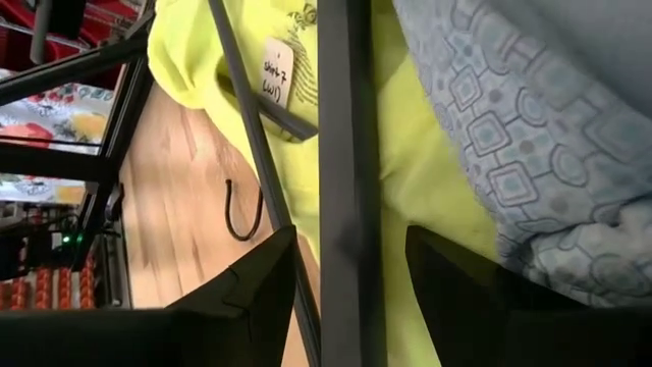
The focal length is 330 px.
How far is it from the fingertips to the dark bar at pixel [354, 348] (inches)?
Around 1.3 in.

